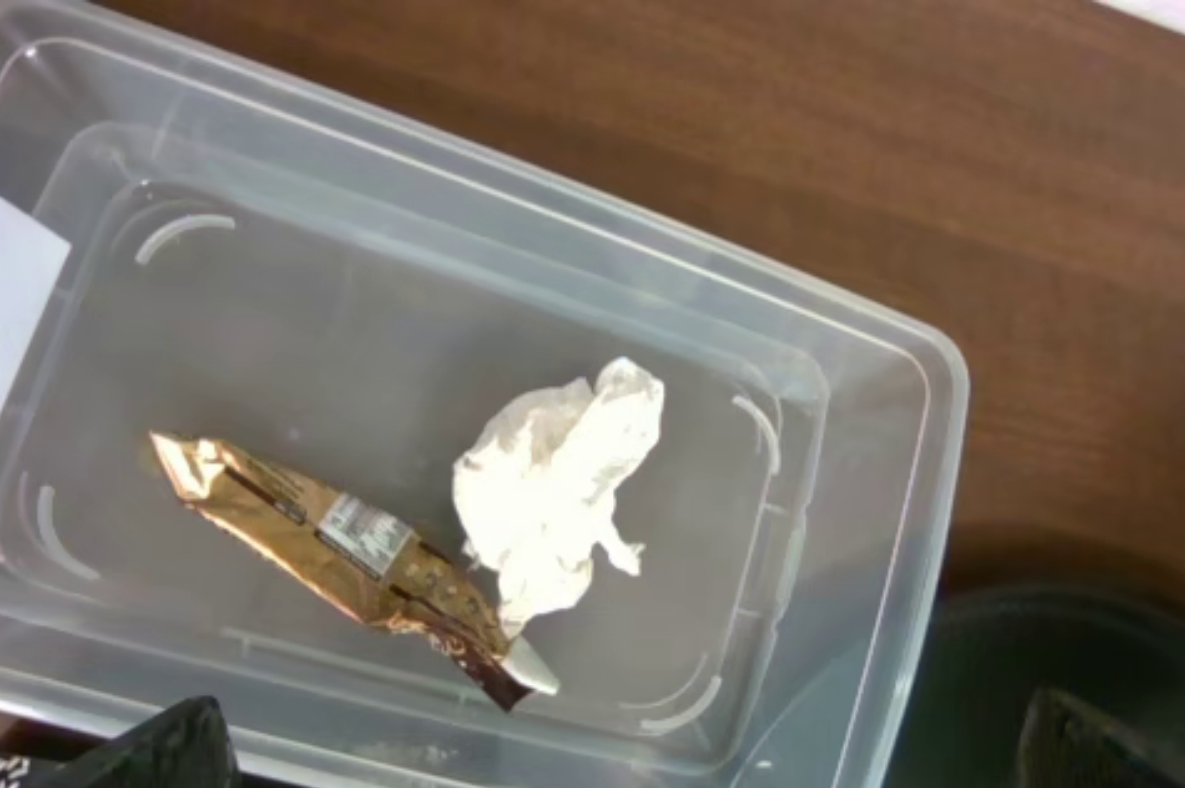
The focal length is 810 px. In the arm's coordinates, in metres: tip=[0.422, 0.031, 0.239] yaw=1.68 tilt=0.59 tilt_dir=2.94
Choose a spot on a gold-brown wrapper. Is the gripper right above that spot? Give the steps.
Gold-brown wrapper: at (328, 537)
Spot straight below the gripper: (513, 598)
Gap right in the image: about -0.068 m
Gap up in the image: about 0.023 m
Image right, in the arm's axes = (cos(yaw), sin(yaw)) = (cos(1.68), sin(1.68)) = (-0.109, 0.994)
Image up, in the arm's axes = (-sin(yaw), cos(yaw)) = (-0.994, -0.109)
Move = gap right * image right + gap up * image up = -0.068 * (-0.109, 0.994) + 0.023 * (-0.994, -0.109) = (-0.015, -0.070) m
Goal = tip + move = (0.422, 0.031) + (-0.015, -0.070) = (0.407, -0.039) m
Length of the move = sqrt((-0.015)^2 + (-0.070)^2) = 0.072 m
Lined up (within 0.02 m)? 0.072 >= 0.02, so no
